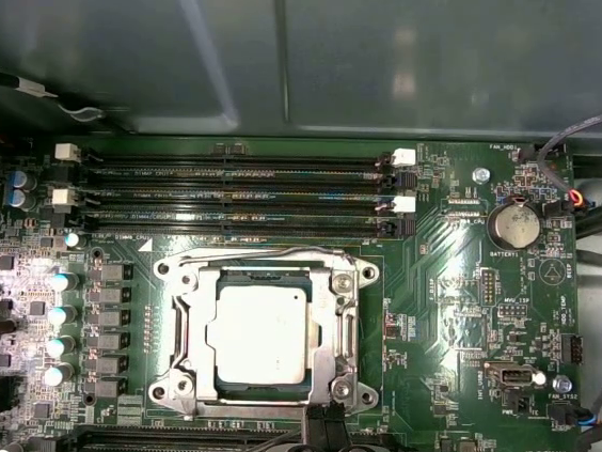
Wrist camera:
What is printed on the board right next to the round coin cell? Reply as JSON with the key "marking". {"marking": "BATTERY1"}
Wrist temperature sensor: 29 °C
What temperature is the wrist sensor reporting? 29 °C
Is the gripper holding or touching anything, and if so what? Perhaps the metal processor frame; contact is unclear
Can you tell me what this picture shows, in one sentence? It shows a green computer motherboard inside a metal case, with a processor in a metal socket frame, black memory slots and a round coin battery.
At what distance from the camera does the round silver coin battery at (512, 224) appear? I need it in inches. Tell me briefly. In camera coordinates, the round silver coin battery at (512, 224) has a depth of 7.5 inches.
